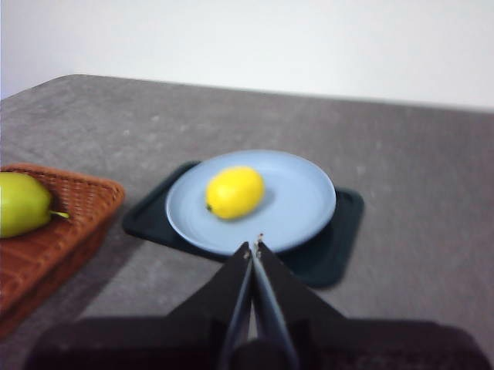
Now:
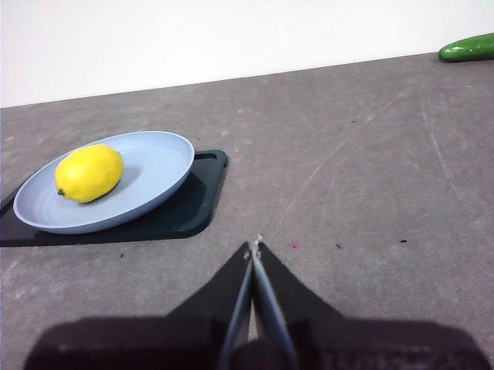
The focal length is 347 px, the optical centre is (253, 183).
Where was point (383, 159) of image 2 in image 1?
out of view
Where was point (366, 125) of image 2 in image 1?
out of view
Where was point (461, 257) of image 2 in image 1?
out of view
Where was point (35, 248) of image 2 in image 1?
[177, 253]
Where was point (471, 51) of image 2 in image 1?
out of view
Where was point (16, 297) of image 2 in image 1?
[159, 302]
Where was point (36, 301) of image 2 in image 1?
hidden
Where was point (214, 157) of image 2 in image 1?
[350, 199]
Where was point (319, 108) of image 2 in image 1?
[473, 164]
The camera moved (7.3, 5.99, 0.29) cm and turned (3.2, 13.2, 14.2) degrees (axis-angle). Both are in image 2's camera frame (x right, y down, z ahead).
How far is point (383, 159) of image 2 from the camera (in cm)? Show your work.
In image 1: out of view, so can't triangulate
Depth: about 39.1 cm
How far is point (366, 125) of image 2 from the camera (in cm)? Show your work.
In image 1: out of view, so can't triangulate
Depth: about 46.8 cm
